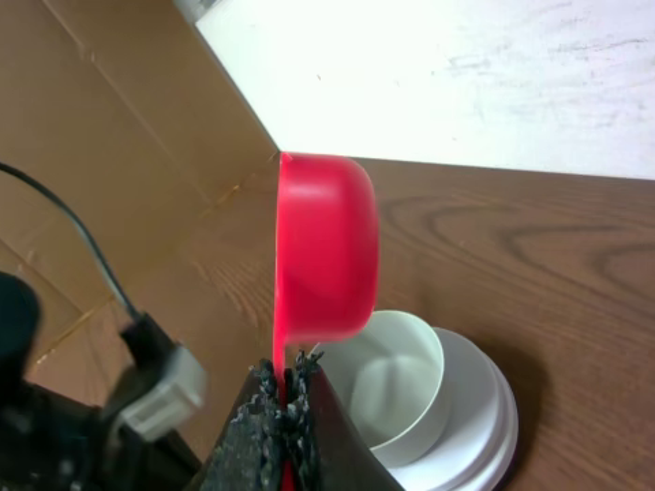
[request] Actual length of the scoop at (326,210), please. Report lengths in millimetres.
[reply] 40
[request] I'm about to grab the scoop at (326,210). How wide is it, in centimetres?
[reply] 2.1
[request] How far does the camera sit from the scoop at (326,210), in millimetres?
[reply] 91
